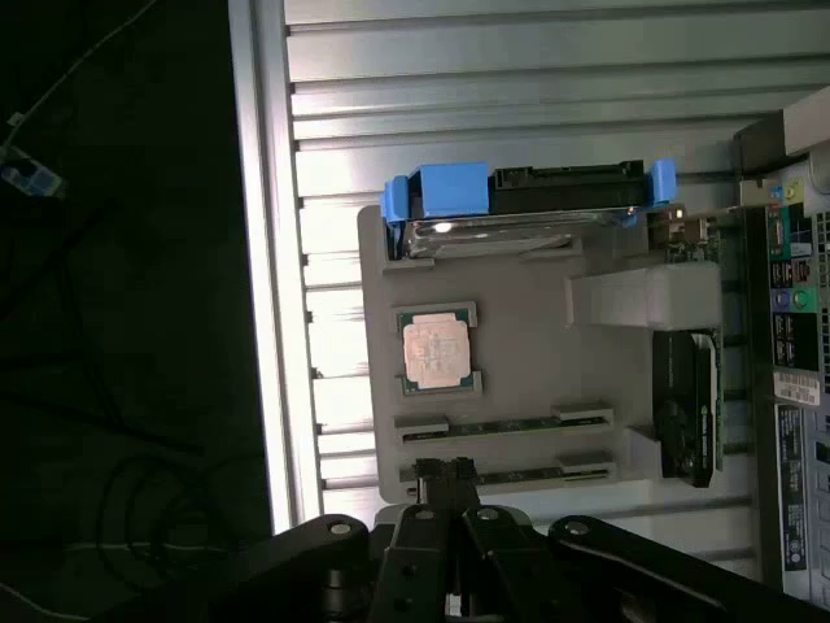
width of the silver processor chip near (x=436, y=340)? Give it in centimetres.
About 4.0 centimetres
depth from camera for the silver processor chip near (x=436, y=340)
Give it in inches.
About 12.7 inches
